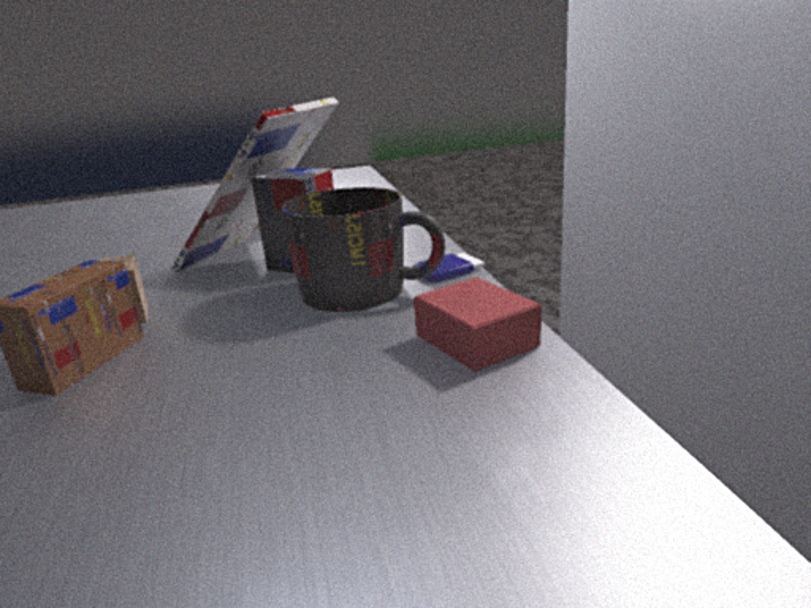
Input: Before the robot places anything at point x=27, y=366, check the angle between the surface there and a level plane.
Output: 90°
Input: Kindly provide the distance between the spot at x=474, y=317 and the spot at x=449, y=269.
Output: 13.8cm
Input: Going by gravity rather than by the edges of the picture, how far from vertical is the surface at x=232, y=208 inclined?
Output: 44°
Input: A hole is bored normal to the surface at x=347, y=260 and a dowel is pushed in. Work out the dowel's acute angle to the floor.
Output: 3°
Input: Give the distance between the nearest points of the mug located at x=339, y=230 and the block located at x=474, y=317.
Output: 4.1cm
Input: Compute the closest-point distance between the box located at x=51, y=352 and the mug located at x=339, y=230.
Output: 10.9cm
